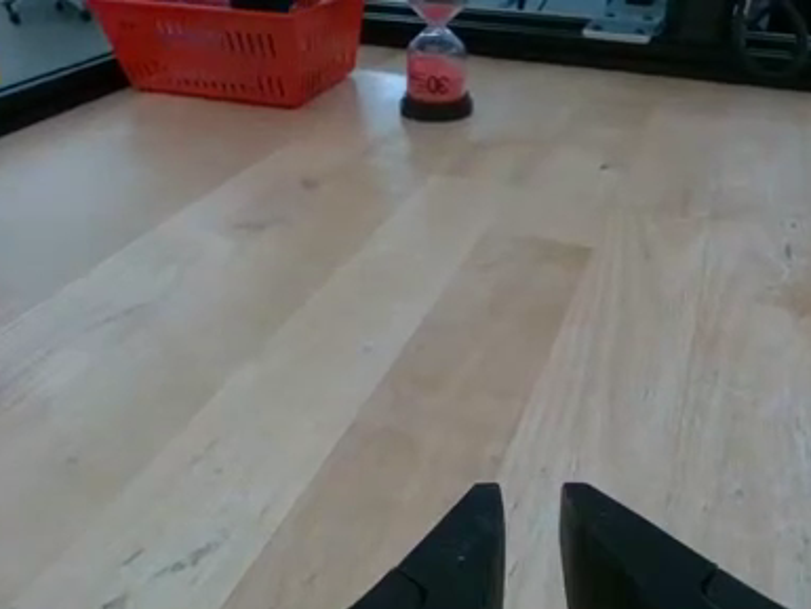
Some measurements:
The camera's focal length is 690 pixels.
In the wrist cam view, is the small black-ended hourglass up or down from where the gripper points, and by how much (cm)?
7.7 centimeters up
Work out how much the end effector should move sideways and vertically to point at the red basket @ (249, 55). I need it in cm.
14.2 centimeters left; 10.4 centimeters up
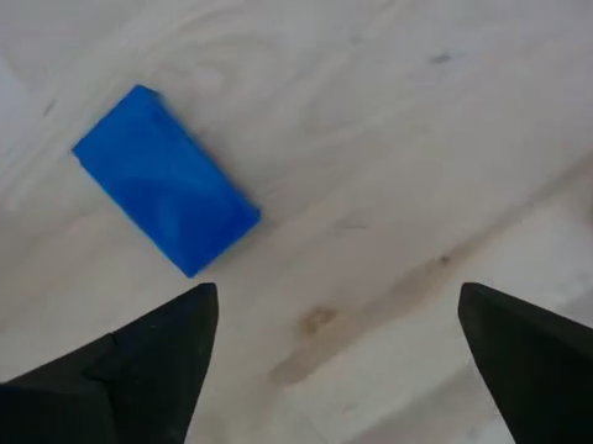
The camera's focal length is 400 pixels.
In the wrist cam view, is the blue block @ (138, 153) up or down from where the gripper points, and by how much (cm)?
3.3 centimeters up
